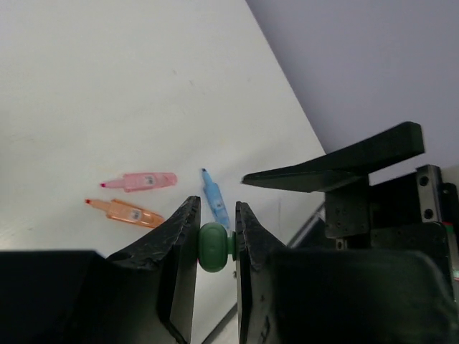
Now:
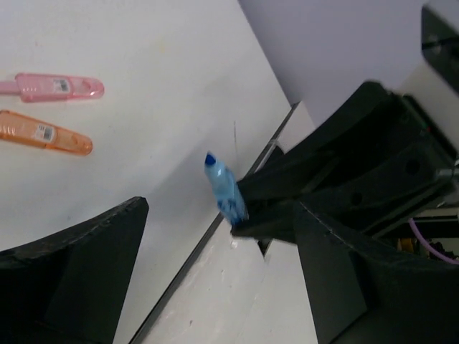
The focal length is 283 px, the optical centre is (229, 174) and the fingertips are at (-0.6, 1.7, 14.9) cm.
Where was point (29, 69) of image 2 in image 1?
[130, 170]
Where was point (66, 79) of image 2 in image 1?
[152, 175]
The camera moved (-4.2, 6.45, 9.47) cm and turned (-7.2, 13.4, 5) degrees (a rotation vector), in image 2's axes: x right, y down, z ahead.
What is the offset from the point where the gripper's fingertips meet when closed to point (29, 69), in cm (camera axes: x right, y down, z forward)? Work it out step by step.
Match in image 1: (130, 170)
Lens distortion: small
Corrected for the turn = (130, 170) rotated by (7.2, -13.4, -5) degrees = (45, 144)
Shift in y = 144 - 69 = 75 px
Pixels from centre = 144 - 174 = -30 px
Depth = (focal length · move down - pixels from centre · move ahead) / shift = (283 · 6.45 - (-30) · 9.47) / 75 = (1825.35 - (-284.1)) / 75 = 2109.45 / 75 = 28.1 cm
Right of the camera ≈ -20.2 cm
Down from the camera ≈ -10.6 cm
Offset = (right, down, depth) - fingertips = (-20.2, -10.6, 28.1) - (-0.6, 1.7, 14.9) = (-19.6, -12.3, 13.2) cm
If I closed now, would that point be between the fingertips? no
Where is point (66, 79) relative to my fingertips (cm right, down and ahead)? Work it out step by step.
Match in image 1: (152, 175)
Lens distortion: small
Corrected for the turn = (152, 175) rotated by (7.2, -13.4, -5) degrees = (73, 148)
Shift in y = 148 - 79 = 69 px
Pixels from centre = 148 - 174 = -26 px
Depth = (focal length · move down - pixels from centre · move ahead) / shift = (283 · 6.45 - (-26) · 9.47) / 69 = (1825.35 - (-246.22)) / 69 = 2071.57 / 69 = 30.0 cm
Right of the camera ≈ -17.5 cm
Down from the camera ≈ -10.3 cm
Offset = (right, down, depth) - fingertips = (-17.5, -10.3, 30.0) - (-0.6, 1.7, 14.9) = (-16.9, -12.0, 15.1) cm
If I closed now, would that point be between the fingertips? no
